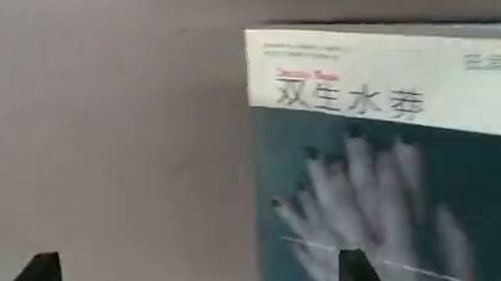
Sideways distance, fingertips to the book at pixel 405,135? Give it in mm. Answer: 107 millimeters to the right.
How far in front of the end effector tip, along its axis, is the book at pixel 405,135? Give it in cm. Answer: I'd say 11.3 centimeters.
